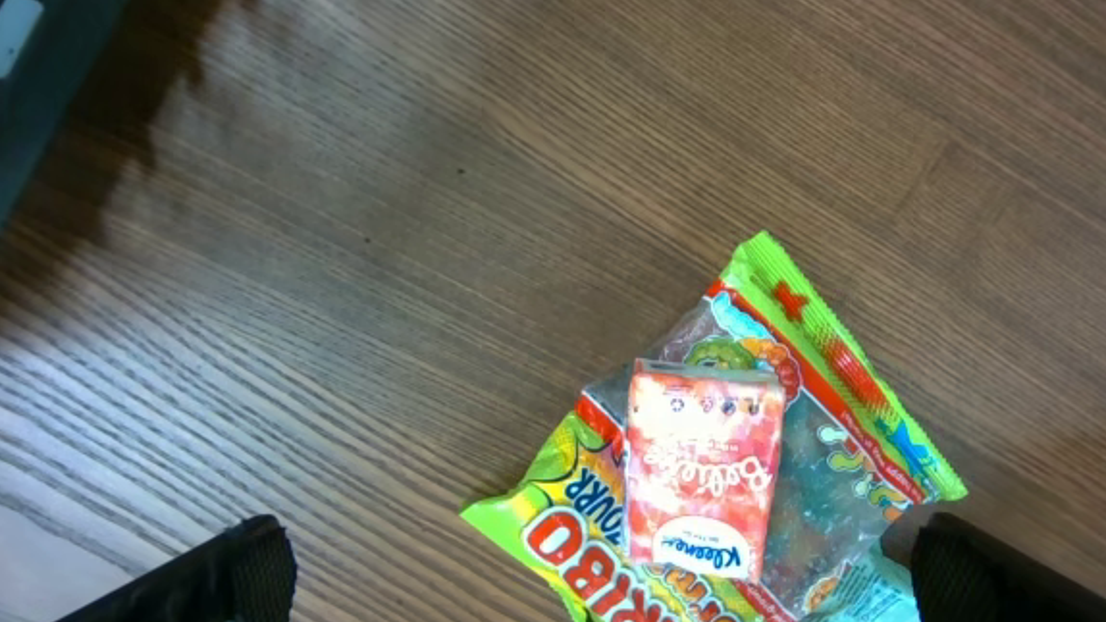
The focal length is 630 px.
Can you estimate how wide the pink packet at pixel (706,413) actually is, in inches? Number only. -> 2.0
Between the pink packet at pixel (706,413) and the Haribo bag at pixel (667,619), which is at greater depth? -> Haribo bag
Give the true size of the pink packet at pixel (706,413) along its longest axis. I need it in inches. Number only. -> 2.8
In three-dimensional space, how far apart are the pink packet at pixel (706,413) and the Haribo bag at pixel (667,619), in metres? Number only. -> 0.098
